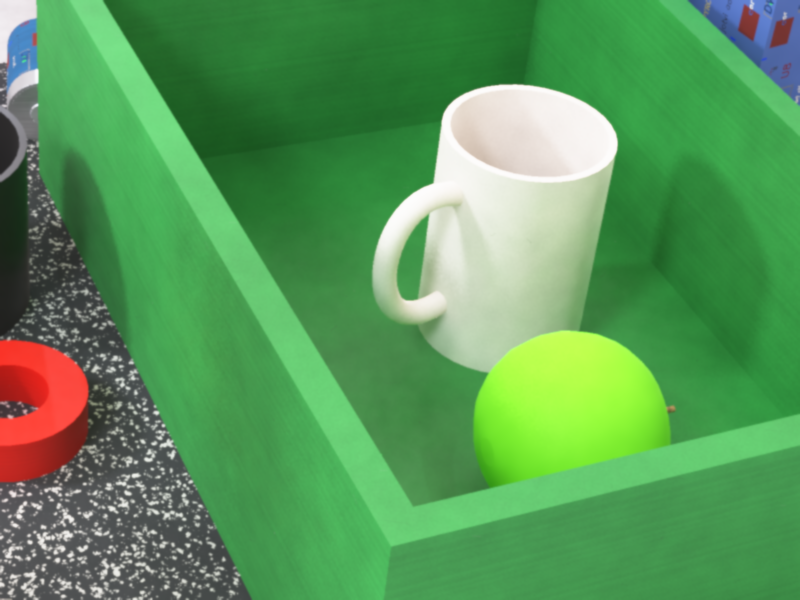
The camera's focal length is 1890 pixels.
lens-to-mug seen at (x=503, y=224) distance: 75.2 cm.
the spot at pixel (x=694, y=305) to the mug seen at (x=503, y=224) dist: 13.4 cm.
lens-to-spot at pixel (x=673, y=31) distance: 82.1 cm.
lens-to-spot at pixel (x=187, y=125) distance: 88.7 cm.
